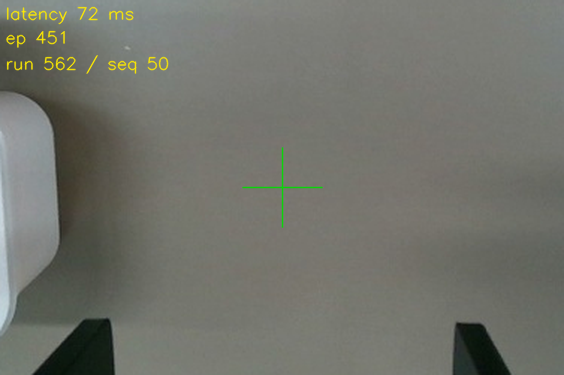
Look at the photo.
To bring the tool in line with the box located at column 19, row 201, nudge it left.
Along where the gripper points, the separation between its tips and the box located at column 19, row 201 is 34 cm.
